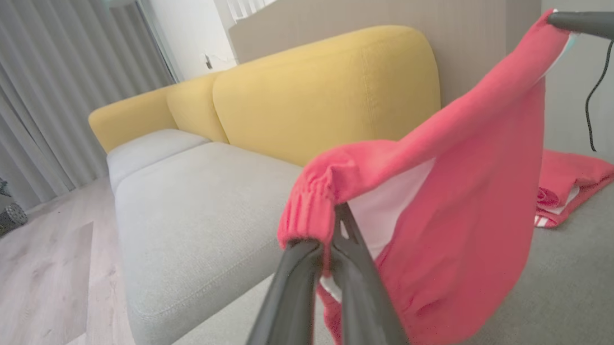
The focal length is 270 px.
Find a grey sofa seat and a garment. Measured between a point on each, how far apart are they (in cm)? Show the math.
Grey sofa seat: at (201, 201), depth: about 76.0 cm
Garment: at (449, 261), depth: about 15.6 cm
Offset in the image plane: about 41.5 cm
Depth offset = 76.0 - 15.6 = 60.4 cm
Distance = sqrt(offset in the image plane^2 + depth offset^2) = sqrt(41.5^2 + 60.4^2) = 73.3 cm
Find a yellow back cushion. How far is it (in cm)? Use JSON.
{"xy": [342, 90], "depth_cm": 65.0}
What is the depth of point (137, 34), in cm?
286.5
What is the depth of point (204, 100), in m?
1.519
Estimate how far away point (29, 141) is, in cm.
249.6
